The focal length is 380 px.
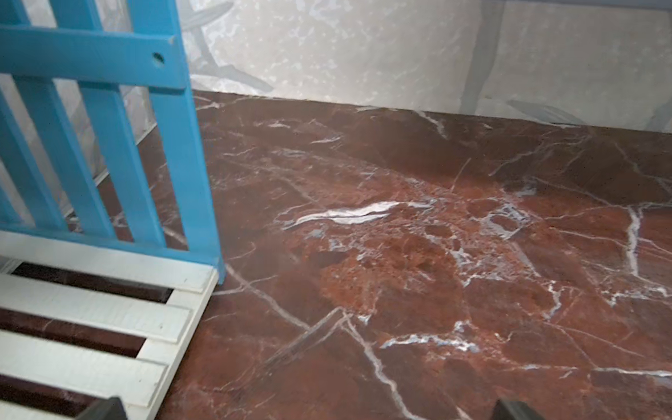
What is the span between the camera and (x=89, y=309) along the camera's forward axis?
206mm

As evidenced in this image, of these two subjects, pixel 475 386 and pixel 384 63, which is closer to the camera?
pixel 475 386

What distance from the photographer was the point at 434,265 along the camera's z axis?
274 millimetres

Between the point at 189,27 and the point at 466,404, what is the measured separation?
1.522 feet

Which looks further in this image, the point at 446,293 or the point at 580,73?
the point at 580,73

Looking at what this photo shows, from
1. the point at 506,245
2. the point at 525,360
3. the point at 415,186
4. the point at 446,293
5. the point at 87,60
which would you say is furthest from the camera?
the point at 415,186

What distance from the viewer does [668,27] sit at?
411 millimetres

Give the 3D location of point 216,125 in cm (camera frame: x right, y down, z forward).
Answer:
(-13.0, -8.5, 40.4)

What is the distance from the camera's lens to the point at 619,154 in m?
0.40

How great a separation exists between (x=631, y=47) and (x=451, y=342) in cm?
38.8

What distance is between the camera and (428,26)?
430 millimetres

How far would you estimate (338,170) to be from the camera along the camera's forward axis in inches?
13.86

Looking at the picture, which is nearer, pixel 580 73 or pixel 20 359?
pixel 20 359

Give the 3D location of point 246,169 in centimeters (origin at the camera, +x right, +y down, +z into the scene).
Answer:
(-8.3, -3.5, 34.7)

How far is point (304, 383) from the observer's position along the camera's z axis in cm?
20.5

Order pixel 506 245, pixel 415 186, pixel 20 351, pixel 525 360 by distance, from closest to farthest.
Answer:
pixel 20 351
pixel 525 360
pixel 506 245
pixel 415 186

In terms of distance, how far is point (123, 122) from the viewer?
0.19 metres

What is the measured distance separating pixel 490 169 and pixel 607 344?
17.0 centimetres

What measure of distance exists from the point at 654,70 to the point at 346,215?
0.38m

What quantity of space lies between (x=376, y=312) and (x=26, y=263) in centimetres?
22.9

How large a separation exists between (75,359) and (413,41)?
16.52 inches

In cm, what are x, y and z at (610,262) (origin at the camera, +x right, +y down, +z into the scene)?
(19.1, 3.4, 28.6)

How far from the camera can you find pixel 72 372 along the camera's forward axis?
0.18m
